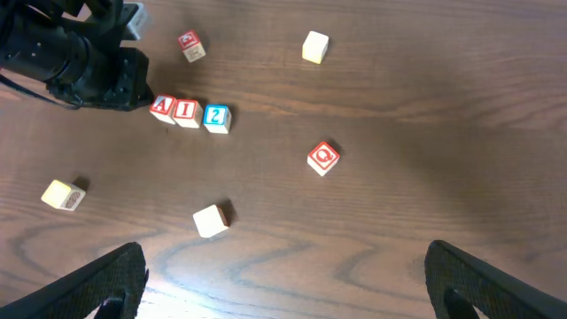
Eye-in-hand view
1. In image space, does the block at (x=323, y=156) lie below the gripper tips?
No.
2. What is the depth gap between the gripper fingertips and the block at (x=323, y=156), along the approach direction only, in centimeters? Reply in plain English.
Something like 26.9 centimeters.
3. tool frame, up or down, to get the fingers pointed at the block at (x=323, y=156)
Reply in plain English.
Shift down.
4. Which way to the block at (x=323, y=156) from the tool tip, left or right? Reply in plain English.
Right, that's it.
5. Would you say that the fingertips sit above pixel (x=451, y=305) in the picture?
Yes.
